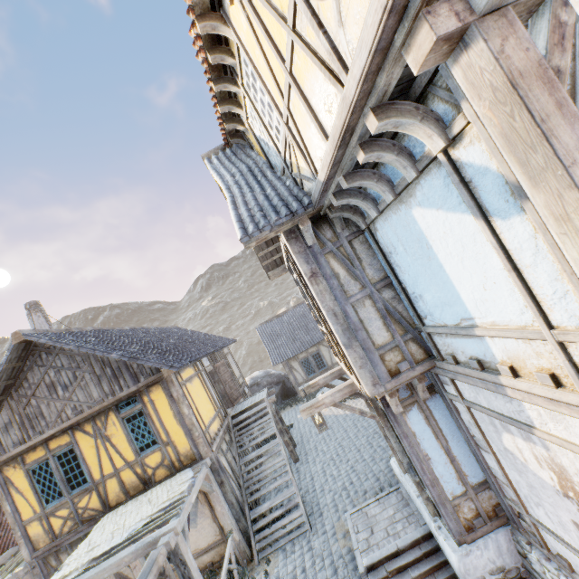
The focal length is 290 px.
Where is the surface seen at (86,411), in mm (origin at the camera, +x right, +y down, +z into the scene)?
(-6139, 3678, 8750)

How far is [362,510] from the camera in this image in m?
6.99

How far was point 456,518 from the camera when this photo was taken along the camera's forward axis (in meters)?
4.84

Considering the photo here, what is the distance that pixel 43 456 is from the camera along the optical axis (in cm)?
875

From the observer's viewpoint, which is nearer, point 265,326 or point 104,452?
point 104,452

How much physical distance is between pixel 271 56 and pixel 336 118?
1.47 m

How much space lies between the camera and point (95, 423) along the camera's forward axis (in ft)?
29.3

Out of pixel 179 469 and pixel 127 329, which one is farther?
pixel 127 329

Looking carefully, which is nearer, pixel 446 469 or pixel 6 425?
pixel 446 469

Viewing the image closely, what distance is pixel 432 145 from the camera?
2.40 m

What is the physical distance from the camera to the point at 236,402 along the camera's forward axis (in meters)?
14.4

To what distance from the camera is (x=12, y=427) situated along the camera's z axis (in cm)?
859

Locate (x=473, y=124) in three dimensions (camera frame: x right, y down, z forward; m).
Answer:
(1.31, -1.18, 2.07)

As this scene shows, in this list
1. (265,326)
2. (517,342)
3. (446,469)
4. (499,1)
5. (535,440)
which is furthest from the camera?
(265,326)

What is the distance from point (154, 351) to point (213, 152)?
6775 mm

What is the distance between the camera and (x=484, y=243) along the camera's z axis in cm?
254

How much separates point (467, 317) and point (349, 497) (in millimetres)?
8154

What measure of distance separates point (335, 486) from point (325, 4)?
11.5 m

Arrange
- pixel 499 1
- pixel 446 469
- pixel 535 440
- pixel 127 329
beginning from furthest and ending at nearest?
pixel 127 329, pixel 446 469, pixel 535 440, pixel 499 1

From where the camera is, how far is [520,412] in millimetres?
3211

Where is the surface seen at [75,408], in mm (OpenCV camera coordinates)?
(-6461, 3592, 8742)

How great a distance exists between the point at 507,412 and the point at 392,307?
1900 mm

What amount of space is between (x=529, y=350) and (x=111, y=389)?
10.1 metres
